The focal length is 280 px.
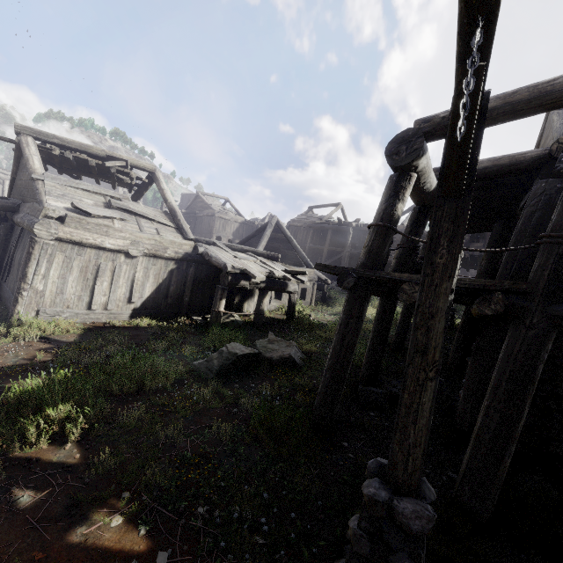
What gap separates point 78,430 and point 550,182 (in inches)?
349

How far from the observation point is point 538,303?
344 centimetres

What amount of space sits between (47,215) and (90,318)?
3.33m

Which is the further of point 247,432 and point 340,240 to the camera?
point 340,240

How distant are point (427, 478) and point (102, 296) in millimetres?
10083

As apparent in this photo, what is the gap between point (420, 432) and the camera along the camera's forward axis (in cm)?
247

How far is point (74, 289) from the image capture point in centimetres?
887

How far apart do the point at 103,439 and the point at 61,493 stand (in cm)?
94

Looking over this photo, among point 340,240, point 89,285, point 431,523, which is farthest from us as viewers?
point 340,240

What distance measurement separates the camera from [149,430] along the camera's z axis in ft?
15.1

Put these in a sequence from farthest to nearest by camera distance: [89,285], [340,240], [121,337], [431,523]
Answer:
[340,240] > [89,285] > [121,337] > [431,523]

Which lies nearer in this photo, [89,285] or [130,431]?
[130,431]

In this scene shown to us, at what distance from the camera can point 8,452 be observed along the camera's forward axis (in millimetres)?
3740

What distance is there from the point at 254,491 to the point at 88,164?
14088 millimetres

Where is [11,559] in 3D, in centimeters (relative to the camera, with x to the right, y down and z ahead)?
(-251, 258, 262)

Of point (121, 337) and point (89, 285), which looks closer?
point (121, 337)

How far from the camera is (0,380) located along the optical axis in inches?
209

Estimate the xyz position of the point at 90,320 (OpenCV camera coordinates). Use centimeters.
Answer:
(-631, 129, 928)

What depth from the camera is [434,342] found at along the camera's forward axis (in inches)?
97.4

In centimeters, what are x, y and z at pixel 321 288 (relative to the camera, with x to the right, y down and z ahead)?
(294, 49, 2070)

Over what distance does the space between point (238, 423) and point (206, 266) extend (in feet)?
27.0

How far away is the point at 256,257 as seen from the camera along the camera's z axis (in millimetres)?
13242

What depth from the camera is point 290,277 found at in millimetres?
12156
